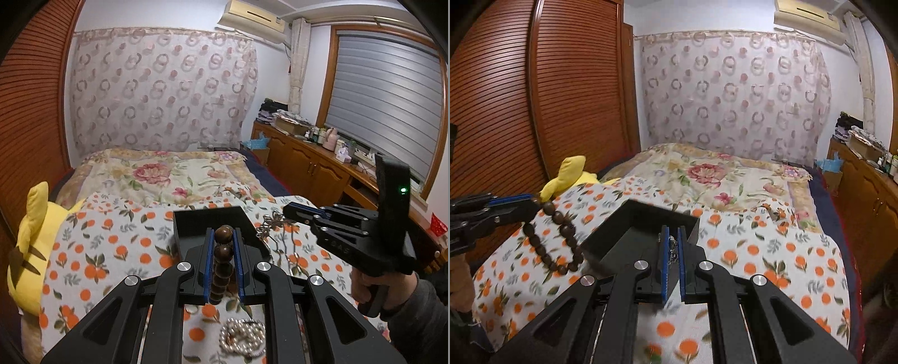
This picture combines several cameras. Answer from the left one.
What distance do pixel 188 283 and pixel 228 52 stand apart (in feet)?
7.49

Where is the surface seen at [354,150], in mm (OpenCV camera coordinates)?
(1311, -409, 1325)

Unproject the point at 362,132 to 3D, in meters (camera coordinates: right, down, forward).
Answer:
(1.447, -0.604, 1.276)

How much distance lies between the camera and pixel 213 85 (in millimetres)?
1785

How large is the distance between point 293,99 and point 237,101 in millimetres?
733

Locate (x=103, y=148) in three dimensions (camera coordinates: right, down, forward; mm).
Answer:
(-1449, -509, 1664)

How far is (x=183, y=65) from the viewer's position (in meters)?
1.53

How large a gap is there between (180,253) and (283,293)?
19.2 centimetres

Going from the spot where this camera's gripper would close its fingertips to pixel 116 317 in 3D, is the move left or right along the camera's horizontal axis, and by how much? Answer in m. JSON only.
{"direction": "left", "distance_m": 0.040}

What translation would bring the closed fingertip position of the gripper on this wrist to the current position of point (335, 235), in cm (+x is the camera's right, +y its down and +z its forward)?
(10.6, 0.8, 0.4)

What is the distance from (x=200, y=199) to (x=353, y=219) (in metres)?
0.77

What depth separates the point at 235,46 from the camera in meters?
1.56

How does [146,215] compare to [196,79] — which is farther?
[196,79]

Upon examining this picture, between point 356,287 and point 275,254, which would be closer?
point 356,287

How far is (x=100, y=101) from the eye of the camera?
4.467ft

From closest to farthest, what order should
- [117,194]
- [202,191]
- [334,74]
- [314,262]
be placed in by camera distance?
[314,262]
[117,194]
[202,191]
[334,74]

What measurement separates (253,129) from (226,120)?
0.45m

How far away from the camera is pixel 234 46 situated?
1555mm

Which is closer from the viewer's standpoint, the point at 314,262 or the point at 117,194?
the point at 314,262

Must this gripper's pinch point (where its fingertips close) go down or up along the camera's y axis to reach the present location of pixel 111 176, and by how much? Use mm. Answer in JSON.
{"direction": "up", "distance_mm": 125}

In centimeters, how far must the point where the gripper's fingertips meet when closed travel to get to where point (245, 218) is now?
18.7

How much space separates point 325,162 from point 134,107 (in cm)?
205.1

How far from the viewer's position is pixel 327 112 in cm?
163.7

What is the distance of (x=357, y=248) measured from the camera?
0.11 metres

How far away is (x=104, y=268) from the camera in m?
0.21

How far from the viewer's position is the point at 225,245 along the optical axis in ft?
0.37

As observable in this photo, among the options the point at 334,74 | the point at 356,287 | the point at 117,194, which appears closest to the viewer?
the point at 356,287
